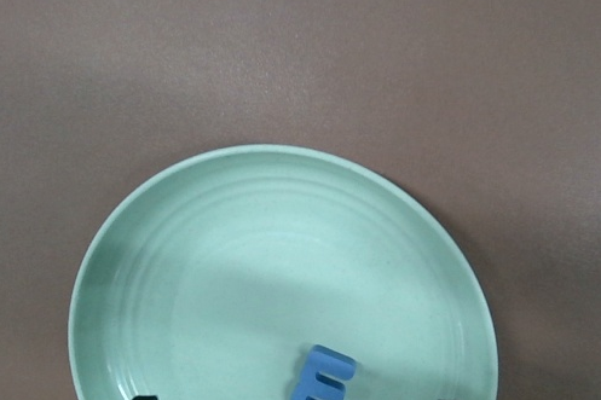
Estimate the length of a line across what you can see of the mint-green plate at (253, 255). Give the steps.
Real size ~ 19.6 cm
Edges: (69, 337), (493, 337)
Size in pixels = 493 - 69 = 424 px
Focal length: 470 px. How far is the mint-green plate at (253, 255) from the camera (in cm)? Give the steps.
Depth = focal length * real size / size in pixels = 470 * 19.6 / 424 = 21.7 cm
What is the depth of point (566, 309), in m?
0.216
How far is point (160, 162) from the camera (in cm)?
23.2
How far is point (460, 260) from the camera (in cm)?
19.0
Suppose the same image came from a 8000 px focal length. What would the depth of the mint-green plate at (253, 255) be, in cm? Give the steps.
Depth = focal length * real size / size in pixels = 8000 * 19.6 / 424 = 369.8 cm
